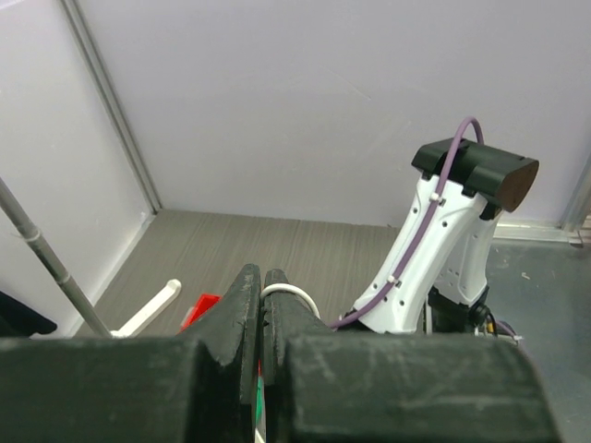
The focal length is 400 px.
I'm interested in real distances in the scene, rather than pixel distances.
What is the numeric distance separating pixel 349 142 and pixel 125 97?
532 mm

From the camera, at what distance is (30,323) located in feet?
2.105

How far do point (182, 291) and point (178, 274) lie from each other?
55 millimetres

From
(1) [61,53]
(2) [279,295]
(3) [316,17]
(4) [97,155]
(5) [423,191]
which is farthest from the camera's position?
(4) [97,155]

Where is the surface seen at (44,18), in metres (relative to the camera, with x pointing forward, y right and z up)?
(0.734, -0.486, 0.393)

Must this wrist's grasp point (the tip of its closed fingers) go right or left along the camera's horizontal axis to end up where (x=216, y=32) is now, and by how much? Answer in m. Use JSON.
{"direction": "left", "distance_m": 0.141}

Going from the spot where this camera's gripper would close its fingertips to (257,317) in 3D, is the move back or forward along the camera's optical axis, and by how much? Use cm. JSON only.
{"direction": "back", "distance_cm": 5.5}

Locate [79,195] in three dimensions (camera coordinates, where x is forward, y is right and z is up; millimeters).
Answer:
(855, -482, 59)

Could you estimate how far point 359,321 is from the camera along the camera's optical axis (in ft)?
1.511

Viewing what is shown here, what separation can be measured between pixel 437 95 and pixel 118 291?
31.48 inches

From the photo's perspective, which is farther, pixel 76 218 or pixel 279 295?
pixel 76 218

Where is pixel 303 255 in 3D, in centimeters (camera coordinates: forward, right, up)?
(93.2, 1.6, -7.9)

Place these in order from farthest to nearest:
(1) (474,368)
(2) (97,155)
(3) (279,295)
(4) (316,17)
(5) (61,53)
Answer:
1. (2) (97,155)
2. (5) (61,53)
3. (4) (316,17)
4. (3) (279,295)
5. (1) (474,368)

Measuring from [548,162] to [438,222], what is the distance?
545 mm

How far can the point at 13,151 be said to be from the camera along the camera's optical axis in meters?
0.689

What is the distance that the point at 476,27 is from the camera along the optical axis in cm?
68.2

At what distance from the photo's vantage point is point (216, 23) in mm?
759

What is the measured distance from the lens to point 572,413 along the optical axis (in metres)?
0.628

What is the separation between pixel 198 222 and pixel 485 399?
105.9 cm

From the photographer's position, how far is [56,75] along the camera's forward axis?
2.527 ft

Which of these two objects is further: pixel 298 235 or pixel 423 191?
pixel 298 235

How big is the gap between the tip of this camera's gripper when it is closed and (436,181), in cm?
31.8

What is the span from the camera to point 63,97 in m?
0.790

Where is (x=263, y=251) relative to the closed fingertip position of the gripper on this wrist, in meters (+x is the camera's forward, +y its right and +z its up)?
(0.802, -0.064, -0.053)

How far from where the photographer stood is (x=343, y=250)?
93.0cm

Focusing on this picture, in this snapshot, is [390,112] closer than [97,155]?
Yes

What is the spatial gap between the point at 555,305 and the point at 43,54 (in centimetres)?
108.3
